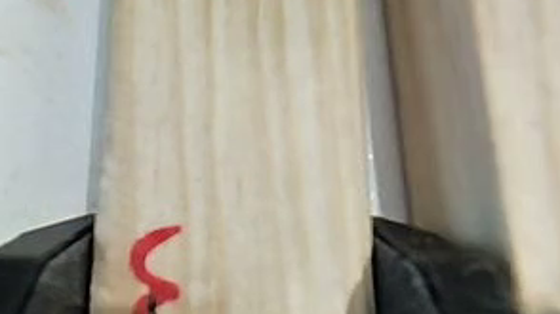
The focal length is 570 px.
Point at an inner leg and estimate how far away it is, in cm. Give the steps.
Position in the image: (237, 67)
Edges: (98, 199), (370, 199)
Span in the image = 370 - 98 = 272 px
True span ≈ 4.1 cm
Depth = focal length × true span / span in the image = 570 × 4.1 / 272 = 8.6 cm
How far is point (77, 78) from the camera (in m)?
0.112
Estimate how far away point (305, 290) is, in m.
0.084
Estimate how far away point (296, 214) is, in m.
0.086
